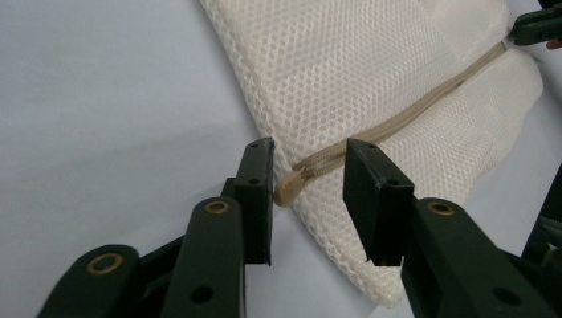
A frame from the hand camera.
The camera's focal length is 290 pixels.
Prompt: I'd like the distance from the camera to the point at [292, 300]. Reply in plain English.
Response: The estimated depth of the point at [292, 300] from the camera is 0.136 metres.

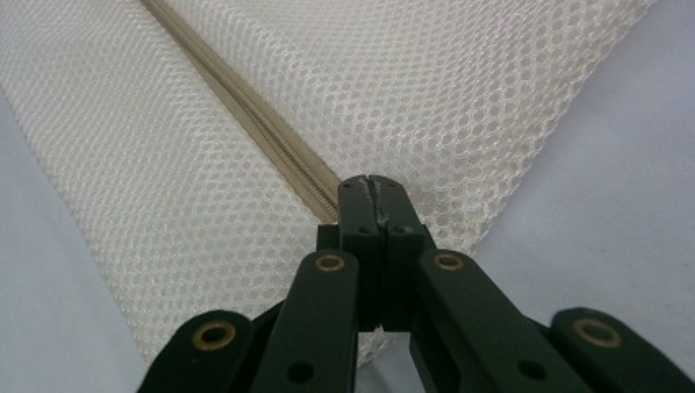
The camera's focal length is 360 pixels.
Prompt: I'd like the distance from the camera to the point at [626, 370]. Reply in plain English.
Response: The estimated depth of the point at [626, 370] from the camera is 0.048 metres.

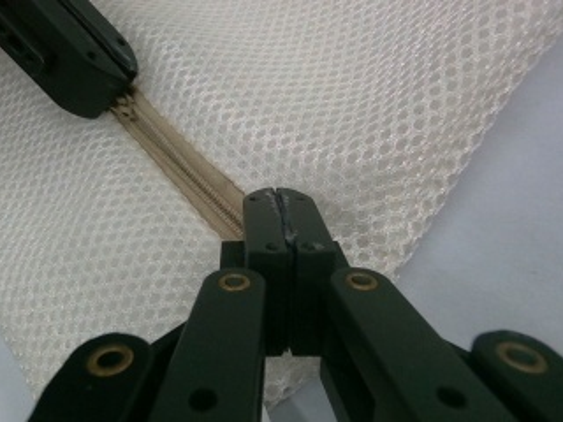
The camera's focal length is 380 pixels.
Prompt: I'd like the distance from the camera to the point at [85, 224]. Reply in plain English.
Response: The estimated depth of the point at [85, 224] from the camera is 0.111 metres.

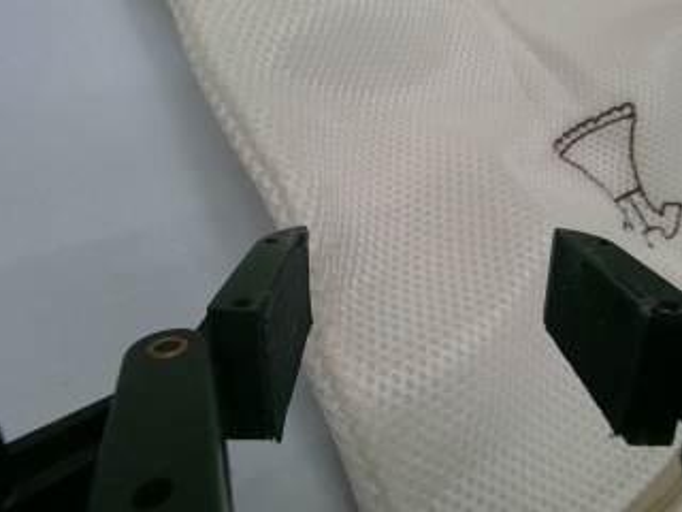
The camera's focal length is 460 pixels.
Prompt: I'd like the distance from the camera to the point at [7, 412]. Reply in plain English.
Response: The estimated depth of the point at [7, 412] from the camera is 0.138 metres.

